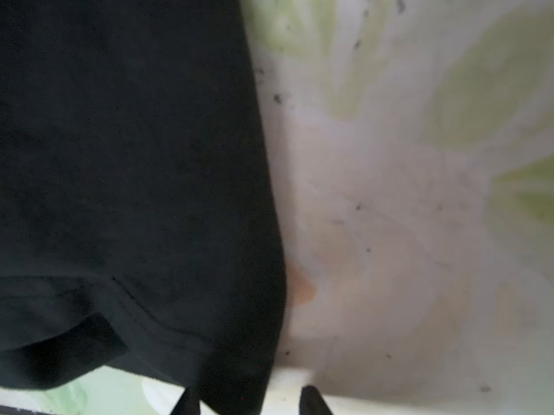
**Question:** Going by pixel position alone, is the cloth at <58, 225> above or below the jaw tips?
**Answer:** Above.

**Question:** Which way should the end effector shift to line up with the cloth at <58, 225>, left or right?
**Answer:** Left.

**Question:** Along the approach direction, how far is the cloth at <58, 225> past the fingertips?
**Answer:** Approx. 0.9 cm.

